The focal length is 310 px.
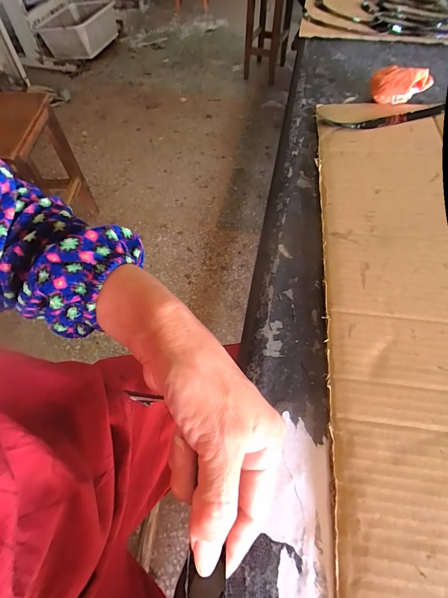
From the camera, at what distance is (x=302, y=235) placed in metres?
0.350

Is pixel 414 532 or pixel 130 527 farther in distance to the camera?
pixel 130 527

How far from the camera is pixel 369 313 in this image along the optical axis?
0.281m

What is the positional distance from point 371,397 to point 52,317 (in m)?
0.245

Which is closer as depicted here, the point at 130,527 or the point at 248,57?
the point at 130,527

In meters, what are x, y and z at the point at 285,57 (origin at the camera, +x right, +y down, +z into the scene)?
(0.461, -1.812, 2.345)

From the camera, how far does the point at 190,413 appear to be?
14.9cm

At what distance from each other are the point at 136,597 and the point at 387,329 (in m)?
0.404

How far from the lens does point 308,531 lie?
204mm

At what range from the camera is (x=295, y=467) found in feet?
0.737

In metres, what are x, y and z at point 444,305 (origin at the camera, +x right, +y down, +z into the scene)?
(0.201, 0.006, 0.284)

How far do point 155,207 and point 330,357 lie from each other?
58.38 inches

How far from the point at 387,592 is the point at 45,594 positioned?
0.275m

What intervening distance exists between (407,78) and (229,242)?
1.003 metres

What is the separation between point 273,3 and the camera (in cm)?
202.4

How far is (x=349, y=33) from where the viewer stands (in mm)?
658

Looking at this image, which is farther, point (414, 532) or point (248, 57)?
point (248, 57)

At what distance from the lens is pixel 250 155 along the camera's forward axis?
1.831 meters

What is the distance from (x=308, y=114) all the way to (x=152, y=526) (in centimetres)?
83.8

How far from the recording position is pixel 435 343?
0.867ft

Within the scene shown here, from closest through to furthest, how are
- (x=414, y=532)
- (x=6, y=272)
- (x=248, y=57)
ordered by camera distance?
(x=414, y=532), (x=6, y=272), (x=248, y=57)

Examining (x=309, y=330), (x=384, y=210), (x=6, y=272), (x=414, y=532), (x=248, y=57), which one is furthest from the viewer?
(x=248, y=57)

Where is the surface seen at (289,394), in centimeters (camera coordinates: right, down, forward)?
(5.3, 7.8, 25.4)
